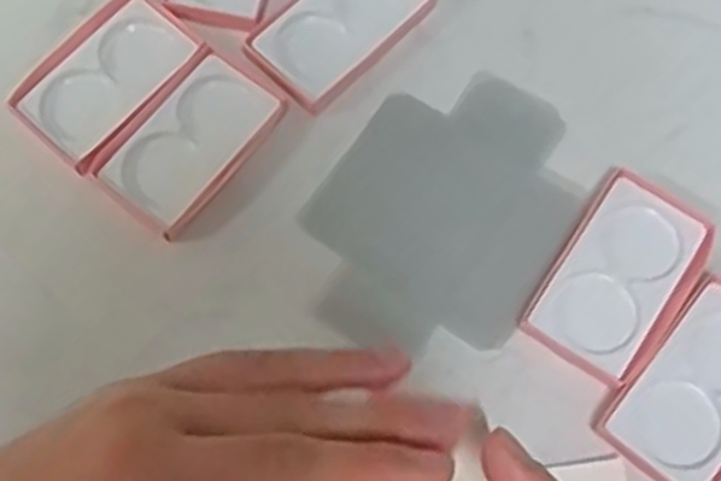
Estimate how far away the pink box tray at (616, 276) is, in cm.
68.2
